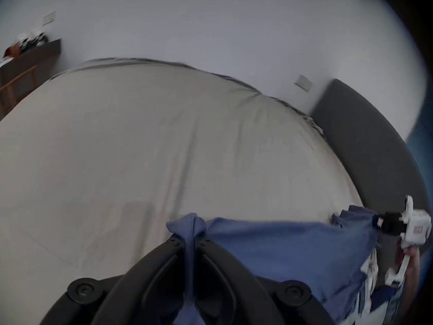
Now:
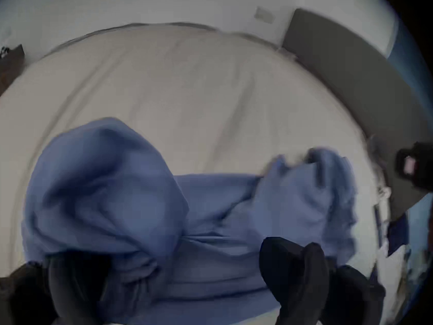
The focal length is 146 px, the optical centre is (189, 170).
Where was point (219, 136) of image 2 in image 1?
hidden
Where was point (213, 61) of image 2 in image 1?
[275, 178]
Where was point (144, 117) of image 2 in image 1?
hidden
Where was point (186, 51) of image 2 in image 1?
[253, 155]
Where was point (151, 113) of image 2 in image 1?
hidden
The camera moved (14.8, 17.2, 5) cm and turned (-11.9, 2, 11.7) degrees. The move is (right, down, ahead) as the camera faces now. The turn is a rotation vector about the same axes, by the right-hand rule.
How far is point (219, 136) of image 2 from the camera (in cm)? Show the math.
In image 1: hidden, so can't triangulate
Estimated depth ≈ 16.8 cm
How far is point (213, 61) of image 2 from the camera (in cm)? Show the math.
In image 1: (275, 178)
Lens distortion: too large to triangulate
Estimated depth ≈ 28.7 cm
